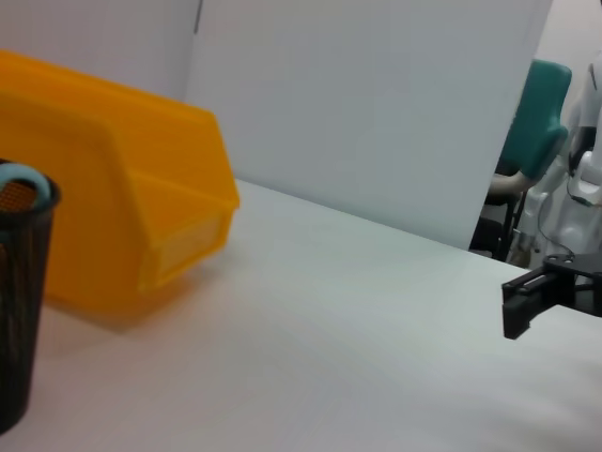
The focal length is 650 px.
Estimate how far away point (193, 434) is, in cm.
31.3
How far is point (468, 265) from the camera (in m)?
0.726
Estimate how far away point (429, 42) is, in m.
0.749
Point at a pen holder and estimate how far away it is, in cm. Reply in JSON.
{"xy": [16, 299], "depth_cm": 26.2}
